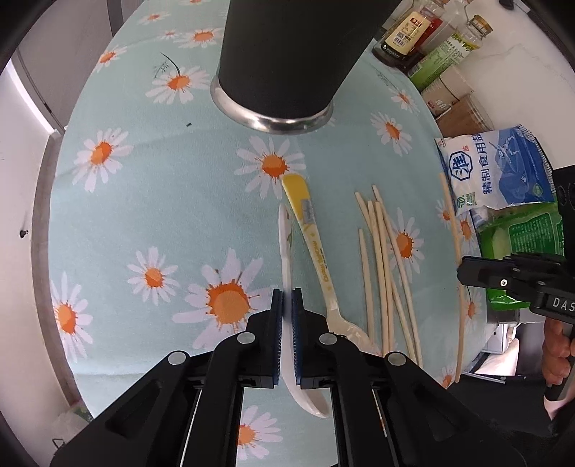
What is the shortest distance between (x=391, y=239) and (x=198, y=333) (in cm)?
16.7

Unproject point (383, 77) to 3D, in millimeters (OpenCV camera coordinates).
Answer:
(140, -241, 241)

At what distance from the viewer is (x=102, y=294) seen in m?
0.109

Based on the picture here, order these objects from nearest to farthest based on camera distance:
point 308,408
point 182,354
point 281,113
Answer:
point 182,354 → point 308,408 → point 281,113

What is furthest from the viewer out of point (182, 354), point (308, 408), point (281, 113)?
point (281, 113)

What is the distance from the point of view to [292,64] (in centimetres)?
10.8

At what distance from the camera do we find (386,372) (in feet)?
0.202

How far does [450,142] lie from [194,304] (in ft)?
1.089

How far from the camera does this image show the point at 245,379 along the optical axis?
6.7 cm

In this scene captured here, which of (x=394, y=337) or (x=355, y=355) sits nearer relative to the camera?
(x=355, y=355)

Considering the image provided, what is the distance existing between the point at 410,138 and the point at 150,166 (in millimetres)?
275

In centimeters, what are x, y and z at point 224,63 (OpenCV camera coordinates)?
(-5.0, -13.7, 12.6)

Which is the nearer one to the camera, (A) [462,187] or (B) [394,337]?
(B) [394,337]

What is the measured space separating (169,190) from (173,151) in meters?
0.033

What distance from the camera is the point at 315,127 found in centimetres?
17.9

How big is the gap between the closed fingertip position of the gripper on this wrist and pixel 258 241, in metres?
0.043

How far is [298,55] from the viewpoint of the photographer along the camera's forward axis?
3.93 inches

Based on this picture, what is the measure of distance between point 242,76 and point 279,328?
6.37 inches

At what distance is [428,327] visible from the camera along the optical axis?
0.177 m

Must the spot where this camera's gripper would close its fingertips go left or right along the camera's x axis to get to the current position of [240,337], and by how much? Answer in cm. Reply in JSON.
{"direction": "left", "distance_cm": 1.8}

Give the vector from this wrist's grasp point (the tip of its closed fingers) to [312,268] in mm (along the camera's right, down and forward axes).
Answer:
(17, -15, 24)

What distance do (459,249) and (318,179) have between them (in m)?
0.127

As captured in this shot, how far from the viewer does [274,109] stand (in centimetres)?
15.1

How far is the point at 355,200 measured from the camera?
0.176 meters

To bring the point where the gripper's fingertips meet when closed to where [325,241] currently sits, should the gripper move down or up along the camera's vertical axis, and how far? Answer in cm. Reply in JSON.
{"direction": "up", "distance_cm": 3.4}

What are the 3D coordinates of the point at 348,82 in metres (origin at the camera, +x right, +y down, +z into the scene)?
(0.072, -0.191, 0.212)

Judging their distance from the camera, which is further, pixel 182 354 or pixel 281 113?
pixel 281 113
